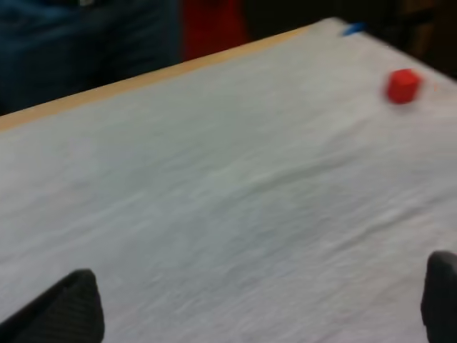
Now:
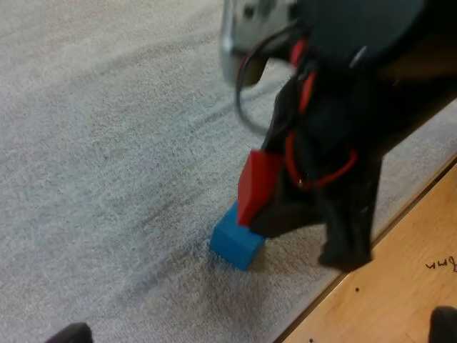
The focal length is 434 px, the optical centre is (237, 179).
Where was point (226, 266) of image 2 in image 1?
out of view
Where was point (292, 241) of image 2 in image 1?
out of view
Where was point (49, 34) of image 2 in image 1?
[197, 162]
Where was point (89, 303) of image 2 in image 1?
out of view
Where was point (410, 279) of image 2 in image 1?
out of view
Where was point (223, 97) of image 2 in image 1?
[359, 222]
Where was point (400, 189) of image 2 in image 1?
out of view
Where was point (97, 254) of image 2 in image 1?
out of view
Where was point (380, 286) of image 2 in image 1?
out of view
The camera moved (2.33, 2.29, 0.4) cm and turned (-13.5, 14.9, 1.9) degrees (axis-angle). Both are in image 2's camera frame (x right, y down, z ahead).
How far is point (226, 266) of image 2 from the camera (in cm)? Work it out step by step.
Match in image 1: out of view, so can't triangulate
Depth by eye ≈ 39.9 cm
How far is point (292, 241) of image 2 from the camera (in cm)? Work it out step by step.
Match in image 1: out of view, so can't triangulate
Depth by eye ≈ 42.6 cm
